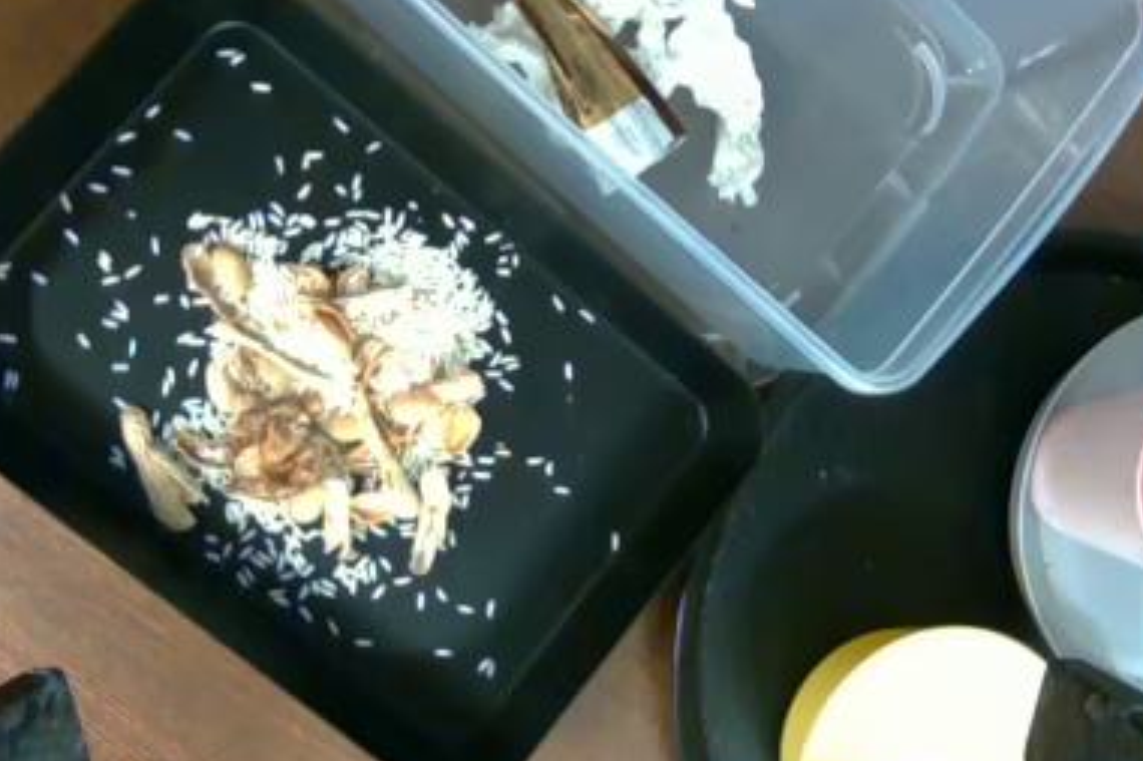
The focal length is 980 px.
Q: the black tray at (224, 85), width
No need to be exact. Tell me briefly.
A: Around 20 cm, I'd say.
Q: how long the black tray at (224, 85) is? No need to be exact. Tell me briefly.
A: 28 cm, roughly.
Q: I want to know how far the yellow bowl is from the camera. No need to be exact. Tell me briefly.
A: Roughly 41 cm.
